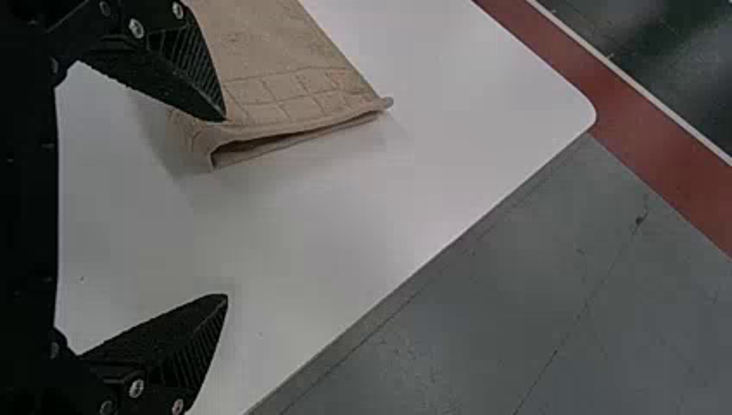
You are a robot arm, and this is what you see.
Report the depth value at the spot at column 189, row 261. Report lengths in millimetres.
215 mm
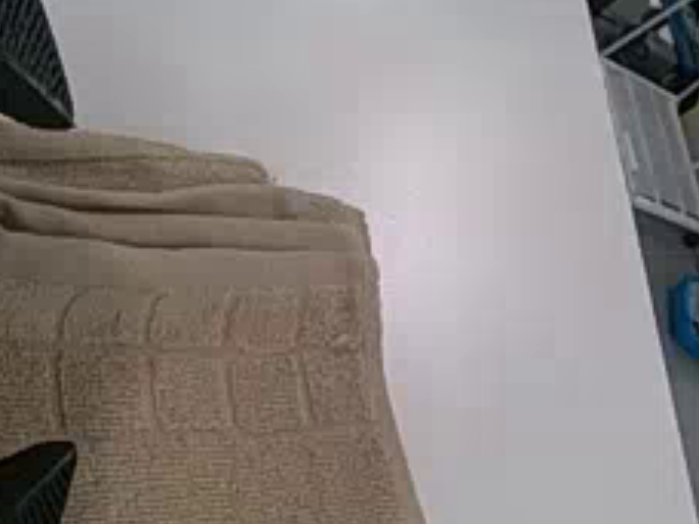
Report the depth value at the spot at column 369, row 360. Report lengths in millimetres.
296 mm
